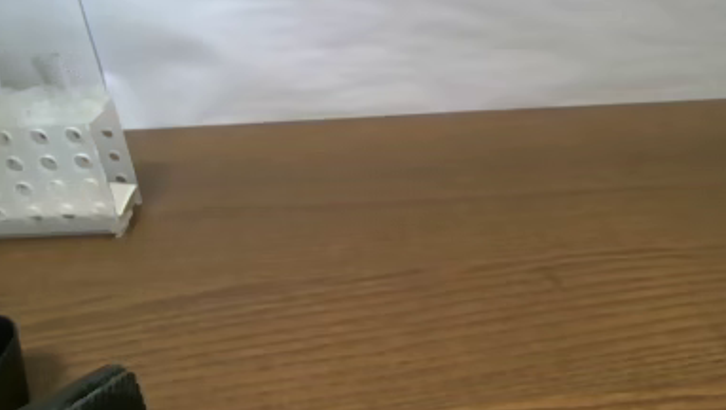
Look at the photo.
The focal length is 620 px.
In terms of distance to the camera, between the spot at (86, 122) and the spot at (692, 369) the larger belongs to the spot at (86, 122).
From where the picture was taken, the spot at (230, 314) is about 0.39 m away.
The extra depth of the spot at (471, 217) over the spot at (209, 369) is 0.11 m.
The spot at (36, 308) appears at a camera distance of 0.41 m.
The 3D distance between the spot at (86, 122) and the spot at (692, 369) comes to 0.40 m.
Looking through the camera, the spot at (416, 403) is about 0.32 m away.
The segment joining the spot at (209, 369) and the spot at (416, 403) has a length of 0.12 m.
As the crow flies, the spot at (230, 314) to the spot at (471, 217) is 0.19 m.
